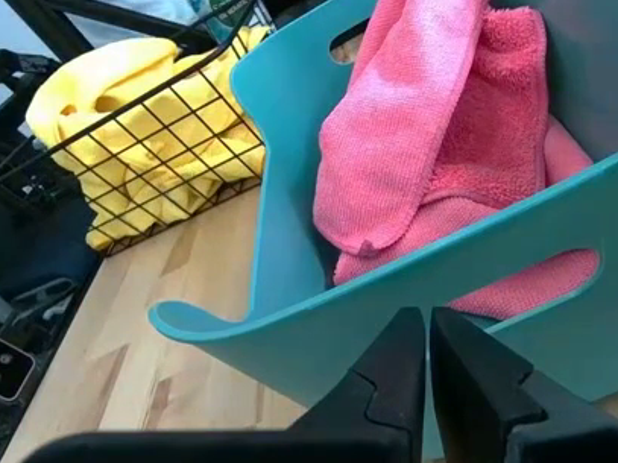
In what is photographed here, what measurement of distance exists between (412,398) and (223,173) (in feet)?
1.42

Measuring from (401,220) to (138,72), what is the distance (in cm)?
35.6

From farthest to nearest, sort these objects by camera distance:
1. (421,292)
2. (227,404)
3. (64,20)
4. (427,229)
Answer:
(64,20), (227,404), (427,229), (421,292)

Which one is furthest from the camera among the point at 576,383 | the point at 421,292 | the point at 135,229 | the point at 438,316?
the point at 135,229

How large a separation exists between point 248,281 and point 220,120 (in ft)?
0.51

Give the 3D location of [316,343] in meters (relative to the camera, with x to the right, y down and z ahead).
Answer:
(0.002, 0.031, 0.137)

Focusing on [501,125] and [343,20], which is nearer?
[501,125]

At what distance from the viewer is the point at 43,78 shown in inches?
37.55

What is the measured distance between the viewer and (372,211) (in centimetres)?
24.2

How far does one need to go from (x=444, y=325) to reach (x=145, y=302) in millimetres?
388

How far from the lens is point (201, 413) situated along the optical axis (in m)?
0.30

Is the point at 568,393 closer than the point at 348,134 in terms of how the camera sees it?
Yes

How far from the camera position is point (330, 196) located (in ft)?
0.86

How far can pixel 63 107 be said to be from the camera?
19.30 inches

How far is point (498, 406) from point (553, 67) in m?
0.24

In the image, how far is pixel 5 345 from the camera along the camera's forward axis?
428 mm

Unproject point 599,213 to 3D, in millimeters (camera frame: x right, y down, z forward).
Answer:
(68, -4, 108)

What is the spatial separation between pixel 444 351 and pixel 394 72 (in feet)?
0.64

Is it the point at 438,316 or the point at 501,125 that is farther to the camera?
the point at 501,125

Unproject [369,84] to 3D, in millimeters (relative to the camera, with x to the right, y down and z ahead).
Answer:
(33, -78, 261)

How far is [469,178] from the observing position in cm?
23.0

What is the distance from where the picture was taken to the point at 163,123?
0.43 meters

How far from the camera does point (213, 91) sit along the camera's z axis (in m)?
0.43
